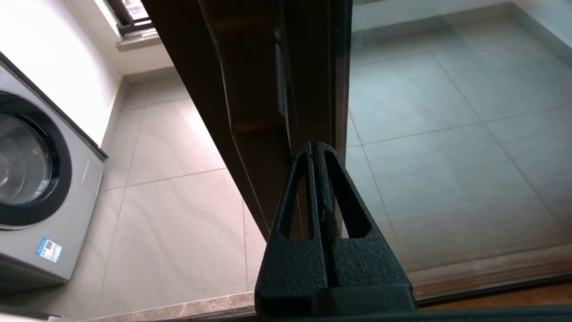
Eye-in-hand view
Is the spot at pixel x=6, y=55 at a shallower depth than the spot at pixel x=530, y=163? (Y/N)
Y

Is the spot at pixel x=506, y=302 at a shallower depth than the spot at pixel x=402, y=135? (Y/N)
Y

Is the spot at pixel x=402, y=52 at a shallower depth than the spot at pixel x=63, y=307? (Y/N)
N

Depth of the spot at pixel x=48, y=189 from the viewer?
Depth: 42.0 inches.

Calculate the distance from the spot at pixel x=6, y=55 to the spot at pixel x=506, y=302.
I'd say 76.4 inches.

